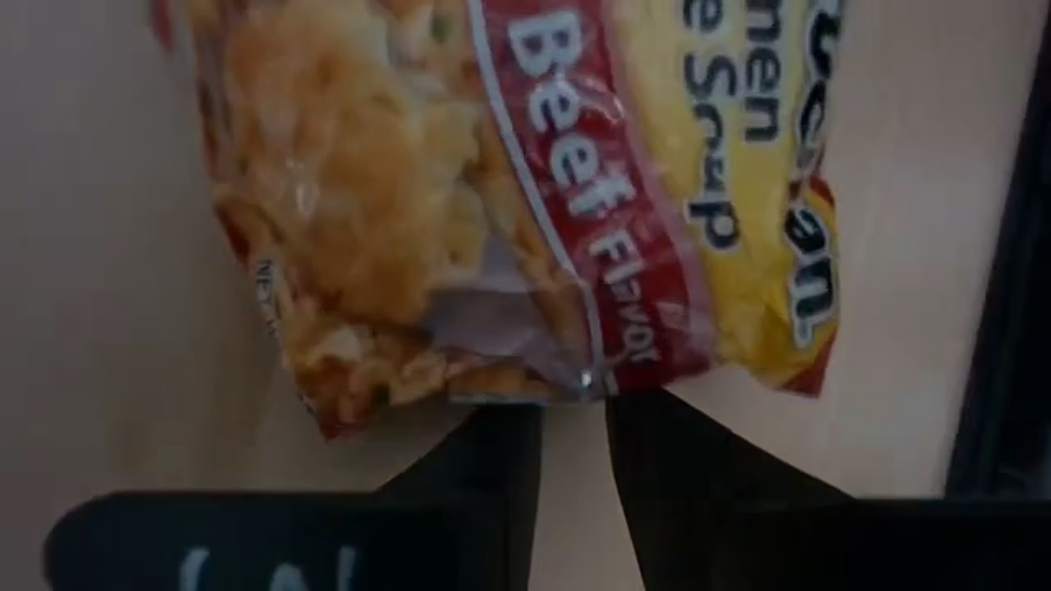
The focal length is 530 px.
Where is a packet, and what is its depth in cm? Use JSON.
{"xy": [523, 202], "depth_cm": 6.2}
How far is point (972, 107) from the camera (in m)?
0.171
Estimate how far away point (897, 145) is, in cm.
15.7
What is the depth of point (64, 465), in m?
0.082
